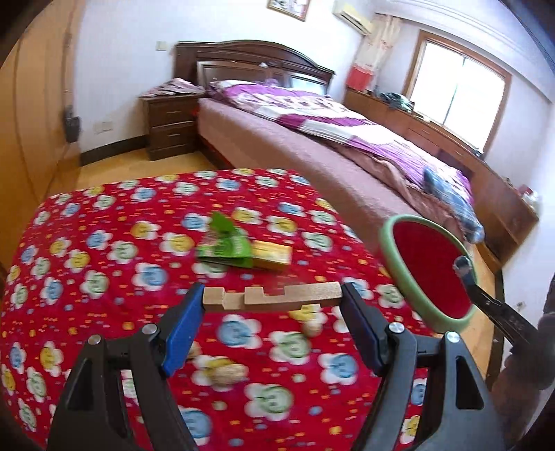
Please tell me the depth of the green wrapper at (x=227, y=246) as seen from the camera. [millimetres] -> 250
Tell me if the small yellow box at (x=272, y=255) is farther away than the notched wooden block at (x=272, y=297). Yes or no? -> Yes.
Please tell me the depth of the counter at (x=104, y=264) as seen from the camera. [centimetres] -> 19.2
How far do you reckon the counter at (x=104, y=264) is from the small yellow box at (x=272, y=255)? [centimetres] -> 20.7
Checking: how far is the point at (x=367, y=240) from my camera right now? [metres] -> 0.694
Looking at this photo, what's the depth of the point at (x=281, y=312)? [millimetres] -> 204
